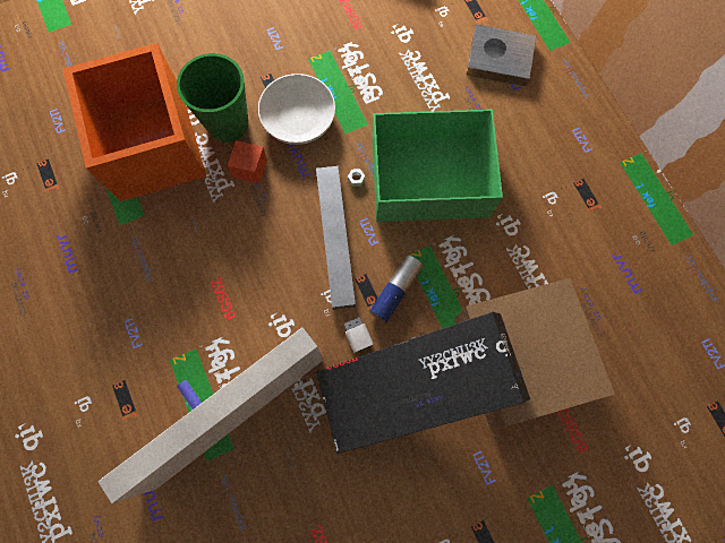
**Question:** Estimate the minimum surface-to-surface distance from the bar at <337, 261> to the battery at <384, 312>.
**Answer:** around 1.5 centimeters

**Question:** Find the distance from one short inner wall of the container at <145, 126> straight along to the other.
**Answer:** around 9.6 centimeters

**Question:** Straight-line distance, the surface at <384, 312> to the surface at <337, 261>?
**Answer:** around 7.2 centimeters

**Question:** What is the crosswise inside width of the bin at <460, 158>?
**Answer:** around 9.3 centimeters

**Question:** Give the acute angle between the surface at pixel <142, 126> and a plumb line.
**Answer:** around 90 degrees

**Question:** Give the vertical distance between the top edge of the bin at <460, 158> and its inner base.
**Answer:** around 5.4 centimeters

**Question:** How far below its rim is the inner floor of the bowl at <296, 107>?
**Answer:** around 2.0 centimeters

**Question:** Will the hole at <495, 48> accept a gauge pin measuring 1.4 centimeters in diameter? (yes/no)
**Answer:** yes

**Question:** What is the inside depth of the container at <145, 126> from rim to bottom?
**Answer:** around 7.5 centimeters

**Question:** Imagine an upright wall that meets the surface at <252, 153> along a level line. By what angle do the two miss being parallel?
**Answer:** around 90 degrees

